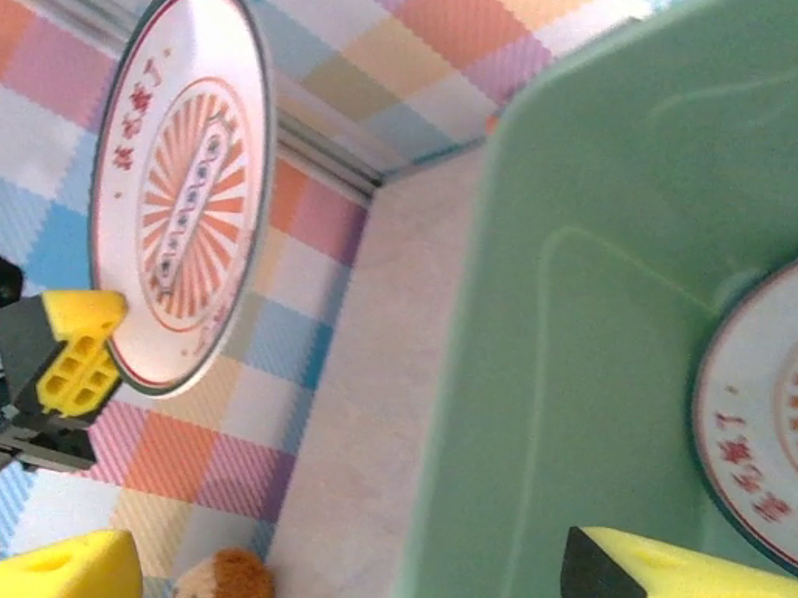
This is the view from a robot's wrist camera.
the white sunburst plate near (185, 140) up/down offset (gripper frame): up: 27 mm
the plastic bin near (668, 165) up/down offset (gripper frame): up: 14 mm
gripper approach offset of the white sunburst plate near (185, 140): 223 mm
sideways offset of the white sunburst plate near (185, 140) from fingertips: left: 75 mm
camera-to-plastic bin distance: 295 mm
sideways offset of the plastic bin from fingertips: right: 156 mm
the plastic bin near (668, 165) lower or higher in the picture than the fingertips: higher
